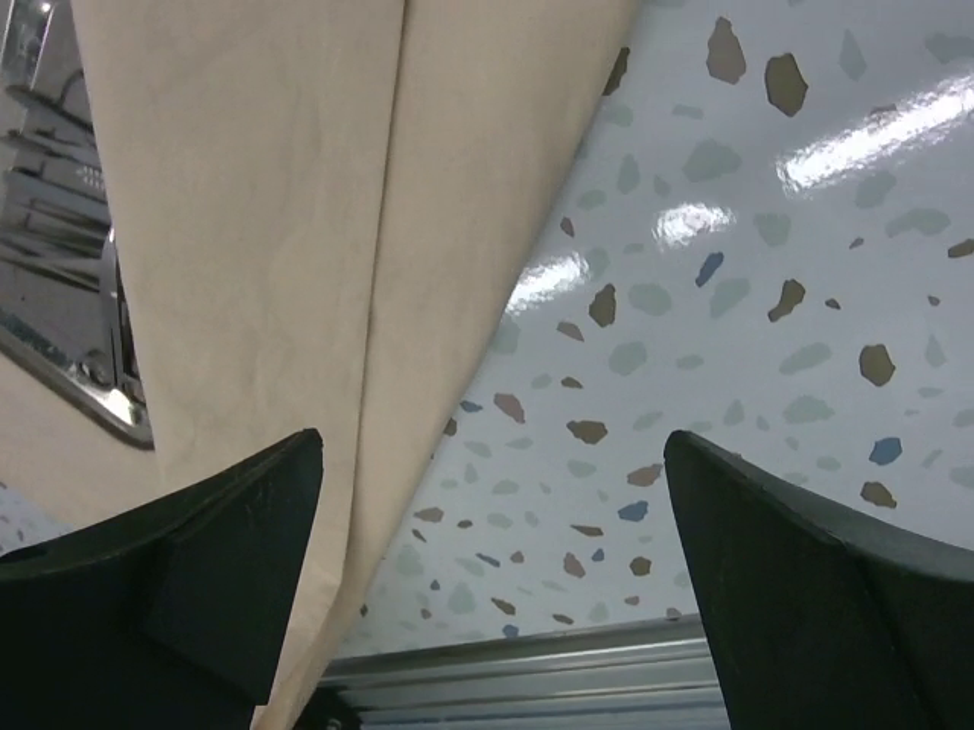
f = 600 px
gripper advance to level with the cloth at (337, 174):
6 in
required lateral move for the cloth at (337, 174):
Left
